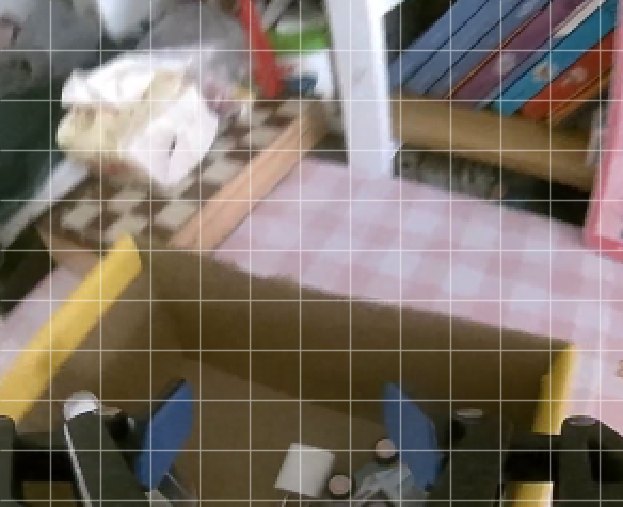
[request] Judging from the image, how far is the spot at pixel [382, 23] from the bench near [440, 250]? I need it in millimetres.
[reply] 198 mm.
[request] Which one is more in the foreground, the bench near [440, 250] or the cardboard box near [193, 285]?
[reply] The cardboard box.
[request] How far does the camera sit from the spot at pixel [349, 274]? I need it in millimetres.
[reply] 401 mm.
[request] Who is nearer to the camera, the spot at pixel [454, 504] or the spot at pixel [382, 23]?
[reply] The spot at pixel [454, 504].
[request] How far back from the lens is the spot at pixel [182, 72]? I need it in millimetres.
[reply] 423 mm.
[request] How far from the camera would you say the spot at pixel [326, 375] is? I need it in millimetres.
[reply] 282 mm.
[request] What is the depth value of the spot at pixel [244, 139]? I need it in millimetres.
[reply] 477 mm.
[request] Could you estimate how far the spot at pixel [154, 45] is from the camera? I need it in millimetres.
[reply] 537 mm.
